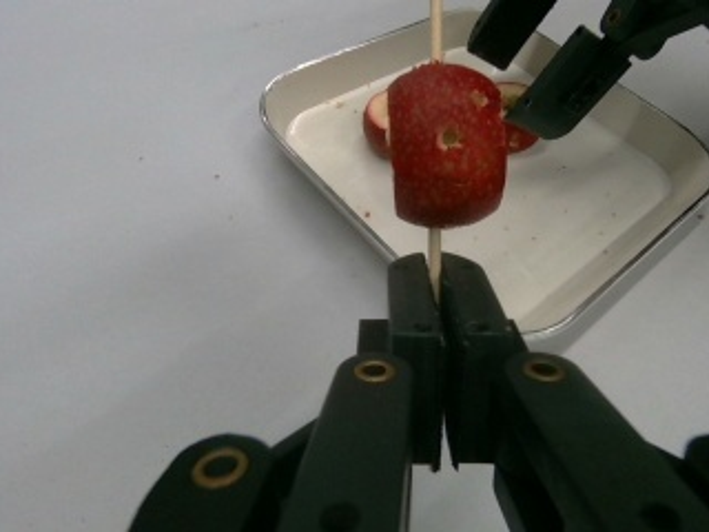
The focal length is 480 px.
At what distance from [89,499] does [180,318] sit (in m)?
0.055

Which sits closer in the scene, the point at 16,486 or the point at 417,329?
the point at 417,329

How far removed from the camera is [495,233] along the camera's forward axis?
18.1cm

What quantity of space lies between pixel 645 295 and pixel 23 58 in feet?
0.943

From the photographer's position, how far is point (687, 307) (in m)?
0.171

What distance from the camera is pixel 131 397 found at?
14.3cm

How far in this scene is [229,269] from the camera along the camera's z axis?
0.169 metres

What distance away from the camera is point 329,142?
0.204 m

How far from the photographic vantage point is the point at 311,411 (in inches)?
5.62

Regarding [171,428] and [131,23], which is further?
[131,23]

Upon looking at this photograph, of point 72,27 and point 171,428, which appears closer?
point 171,428

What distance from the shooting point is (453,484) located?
133 millimetres

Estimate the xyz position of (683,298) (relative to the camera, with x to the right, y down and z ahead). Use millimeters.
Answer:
(124, 12, 173)

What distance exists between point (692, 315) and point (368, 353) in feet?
0.503

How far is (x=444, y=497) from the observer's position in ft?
0.429

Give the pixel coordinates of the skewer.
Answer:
[435,251]

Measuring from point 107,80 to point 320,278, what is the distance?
5.65 inches

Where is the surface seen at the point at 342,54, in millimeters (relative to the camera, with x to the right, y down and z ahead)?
(-5, -94, 213)
